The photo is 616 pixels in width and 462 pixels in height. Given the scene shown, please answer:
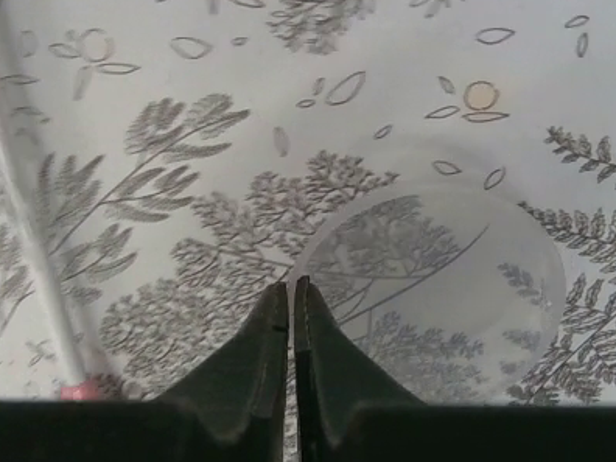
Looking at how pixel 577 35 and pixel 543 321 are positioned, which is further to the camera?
pixel 543 321

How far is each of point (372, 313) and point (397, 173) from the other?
0.042 metres

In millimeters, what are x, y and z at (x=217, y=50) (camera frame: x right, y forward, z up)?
(-22, 146, 44)

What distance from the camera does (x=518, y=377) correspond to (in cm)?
17.8

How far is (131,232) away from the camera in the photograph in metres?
0.170

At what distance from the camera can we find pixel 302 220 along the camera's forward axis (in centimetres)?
16.3

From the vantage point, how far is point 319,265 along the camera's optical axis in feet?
0.554

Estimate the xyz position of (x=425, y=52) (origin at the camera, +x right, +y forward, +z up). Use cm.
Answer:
(2.7, 14.2, 4.2)

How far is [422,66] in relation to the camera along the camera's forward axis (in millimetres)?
143

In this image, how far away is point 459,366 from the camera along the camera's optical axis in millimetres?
179

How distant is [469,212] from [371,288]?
34 mm

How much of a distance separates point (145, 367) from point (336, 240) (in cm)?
7.5

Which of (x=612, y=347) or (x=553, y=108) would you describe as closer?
(x=553, y=108)

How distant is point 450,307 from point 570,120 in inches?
2.30

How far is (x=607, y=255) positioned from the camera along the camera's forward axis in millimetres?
160

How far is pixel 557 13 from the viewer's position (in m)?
0.136

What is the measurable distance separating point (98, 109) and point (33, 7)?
2.8cm

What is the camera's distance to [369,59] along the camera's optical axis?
144 mm

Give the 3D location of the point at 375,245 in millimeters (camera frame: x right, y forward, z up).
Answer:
(18, 164, -4)

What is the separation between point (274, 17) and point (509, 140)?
6.4 centimetres
